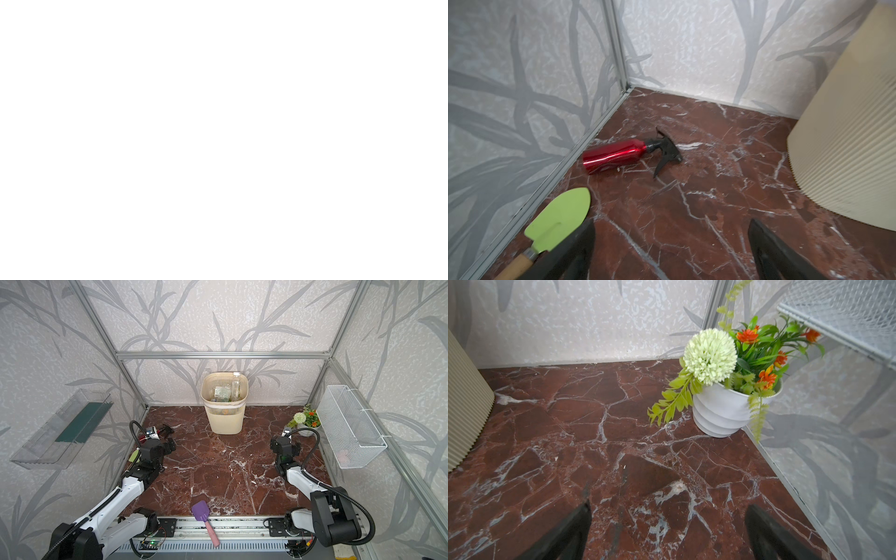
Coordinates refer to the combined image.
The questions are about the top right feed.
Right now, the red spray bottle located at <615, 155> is 0.238 meters from the gripper tips.
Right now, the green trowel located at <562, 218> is 0.257 meters from the gripper tips.
